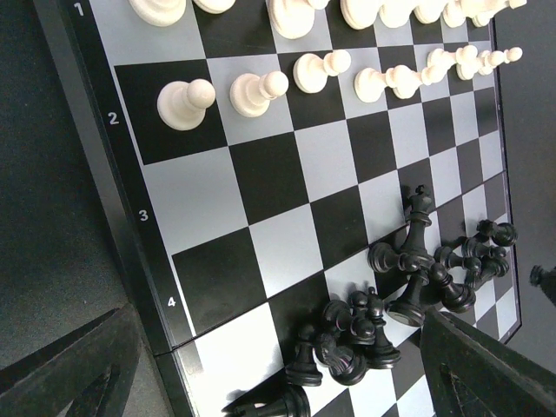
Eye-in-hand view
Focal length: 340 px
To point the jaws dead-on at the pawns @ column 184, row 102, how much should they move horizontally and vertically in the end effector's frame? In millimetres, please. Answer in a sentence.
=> The in-plane displacement from the gripper axis to the pawns @ column 184, row 102 amounts to 30 millimetres left and 56 millimetres up.
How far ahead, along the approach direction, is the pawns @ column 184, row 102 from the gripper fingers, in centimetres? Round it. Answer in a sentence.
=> The axial distance from the jaws to the pawns @ column 184, row 102 is 3 centimetres.
